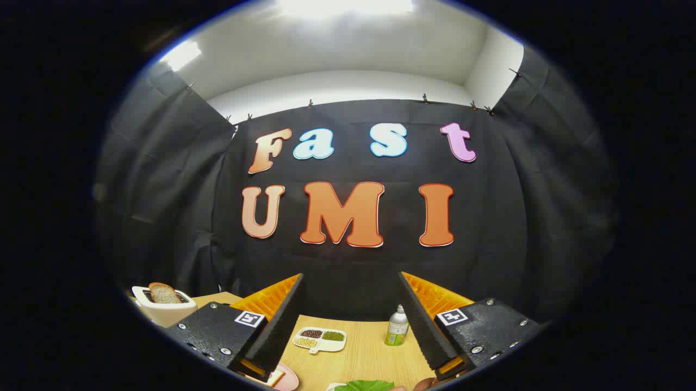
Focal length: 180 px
[request] Could you work out the distance between point (453, 83) and point (417, 258)?
(A) 88 inches
(B) 44 inches
[reply] A
[request] Say the depth of point (499, 173).
(A) 15 inches
(B) 4 inches
(C) 8 inches
(D) 29 inches
[reply] D
[request] Give me the direct distance from point (405, 191) to point (499, 173).
(A) 24 inches
(B) 17 inches
[reply] A
[request] what is distance between point (343, 104) and point (282, 179)
(A) 17 inches
(B) 50 inches
(C) 29 inches
[reply] C
[request] camera to point (453, 83) distance pls
(A) 81 inches
(B) 55 inches
(C) 38 inches
[reply] B
